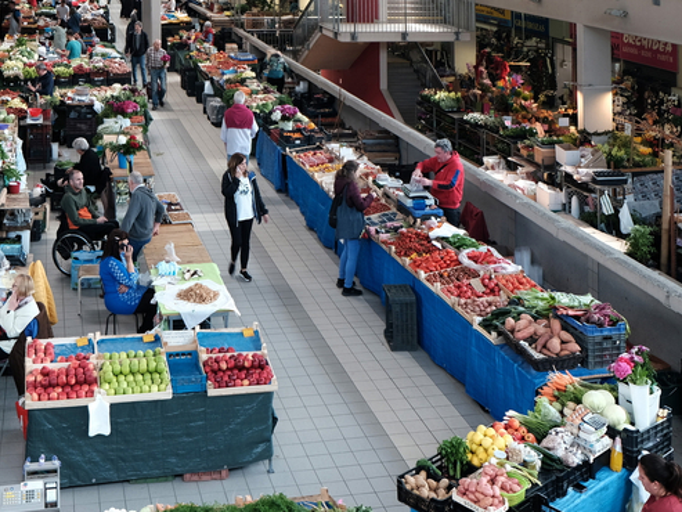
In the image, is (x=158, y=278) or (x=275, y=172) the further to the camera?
(x=275, y=172)

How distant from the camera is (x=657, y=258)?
43.0 ft

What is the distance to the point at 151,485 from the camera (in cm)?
874

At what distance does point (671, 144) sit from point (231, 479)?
12393 millimetres

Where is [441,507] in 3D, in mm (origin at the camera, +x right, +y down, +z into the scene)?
(628, 1568, 6906)

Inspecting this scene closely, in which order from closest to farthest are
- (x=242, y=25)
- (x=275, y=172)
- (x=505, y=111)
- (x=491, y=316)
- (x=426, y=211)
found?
(x=491, y=316) → (x=426, y=211) → (x=275, y=172) → (x=505, y=111) → (x=242, y=25)

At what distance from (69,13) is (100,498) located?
27.2 meters

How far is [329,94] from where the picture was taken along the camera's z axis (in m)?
24.2

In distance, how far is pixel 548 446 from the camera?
7596 millimetres

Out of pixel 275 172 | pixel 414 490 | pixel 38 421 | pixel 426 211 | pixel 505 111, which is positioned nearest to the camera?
pixel 414 490

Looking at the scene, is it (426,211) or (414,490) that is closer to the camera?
(414,490)

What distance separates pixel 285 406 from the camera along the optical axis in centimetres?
1022

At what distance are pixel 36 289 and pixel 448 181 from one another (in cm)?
529

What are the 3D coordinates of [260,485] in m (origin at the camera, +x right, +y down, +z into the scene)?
(-0.64, 1.83, 8.75)

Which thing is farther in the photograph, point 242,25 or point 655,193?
point 242,25

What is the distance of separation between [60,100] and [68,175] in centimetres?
644

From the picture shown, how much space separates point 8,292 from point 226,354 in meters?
3.25

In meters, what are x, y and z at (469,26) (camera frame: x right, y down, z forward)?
(2.83, -5.06, 24.50)

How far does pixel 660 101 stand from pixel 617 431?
1635 centimetres

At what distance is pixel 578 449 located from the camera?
24.7ft

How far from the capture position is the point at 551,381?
8638 millimetres

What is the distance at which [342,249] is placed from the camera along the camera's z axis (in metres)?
13.7

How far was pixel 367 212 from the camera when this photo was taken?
1382 centimetres
